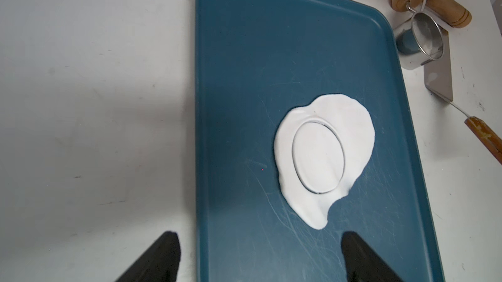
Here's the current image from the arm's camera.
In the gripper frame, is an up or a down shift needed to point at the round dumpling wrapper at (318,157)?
down
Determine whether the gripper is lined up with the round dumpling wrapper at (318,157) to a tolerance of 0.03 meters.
no
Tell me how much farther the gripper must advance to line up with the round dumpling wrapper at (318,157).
~10.9 centimeters
